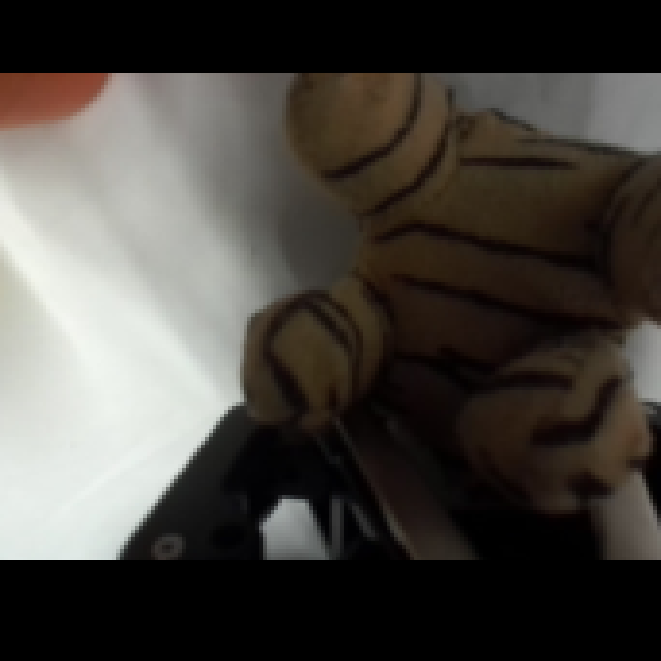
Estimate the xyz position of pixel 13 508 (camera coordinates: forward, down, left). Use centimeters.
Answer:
(19.9, 7.6, 13.5)

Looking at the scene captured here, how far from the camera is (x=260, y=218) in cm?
14.6

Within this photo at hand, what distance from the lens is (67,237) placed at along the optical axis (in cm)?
15.4

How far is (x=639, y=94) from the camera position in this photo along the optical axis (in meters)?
0.126

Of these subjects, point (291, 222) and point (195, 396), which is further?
point (195, 396)

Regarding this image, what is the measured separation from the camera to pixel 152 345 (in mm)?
165

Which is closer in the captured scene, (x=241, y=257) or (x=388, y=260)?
(x=388, y=260)

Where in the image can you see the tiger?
(473, 253)

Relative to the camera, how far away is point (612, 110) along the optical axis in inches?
5.03

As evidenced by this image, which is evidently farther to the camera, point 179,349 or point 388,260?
point 179,349

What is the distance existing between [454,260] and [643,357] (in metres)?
0.094

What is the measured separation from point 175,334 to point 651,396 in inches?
6.29

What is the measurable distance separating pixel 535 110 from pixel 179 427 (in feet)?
0.516

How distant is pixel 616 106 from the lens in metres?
0.127

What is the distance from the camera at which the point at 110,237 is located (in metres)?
0.153

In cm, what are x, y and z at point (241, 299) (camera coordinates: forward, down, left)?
(15.6, -1.0, 3.0)

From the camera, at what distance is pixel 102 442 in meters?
0.182

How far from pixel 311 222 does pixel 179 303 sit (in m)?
0.053
